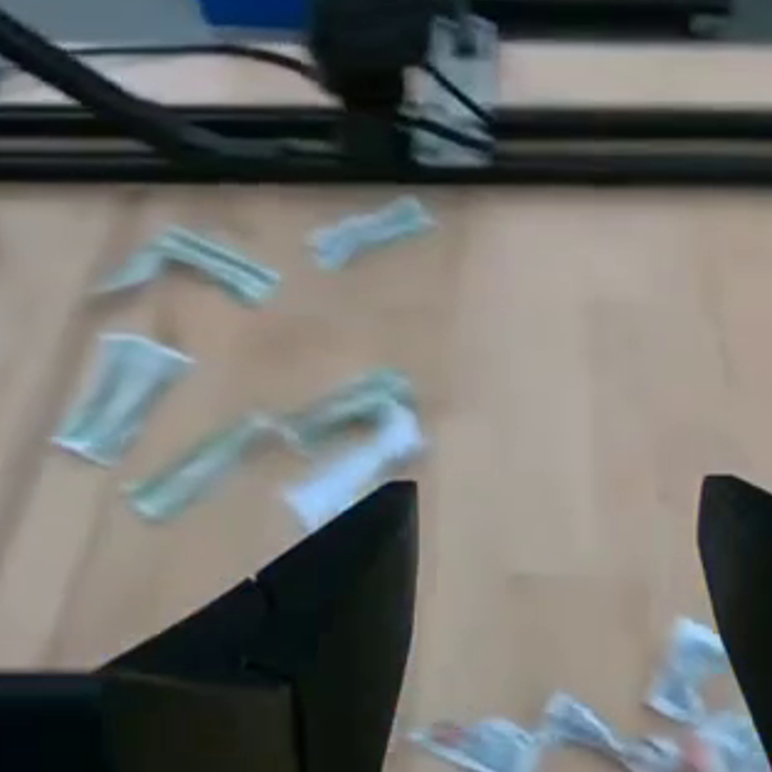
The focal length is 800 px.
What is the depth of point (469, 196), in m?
0.609
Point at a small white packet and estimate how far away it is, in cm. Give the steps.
Location: (489, 746)
Edges: (437, 722), (535, 768)
Apparent size = sqrt((535 - 437)^2 + (768 - 722)^2) = 108 px
True size: about 5.1 cm
Depth = focal length * true size / apparent size = 800 * 5.1 / 108 = 37.8 cm
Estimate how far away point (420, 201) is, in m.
0.605
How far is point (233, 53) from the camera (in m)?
0.711
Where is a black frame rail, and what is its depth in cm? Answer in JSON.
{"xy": [117, 136], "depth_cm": 63.3}
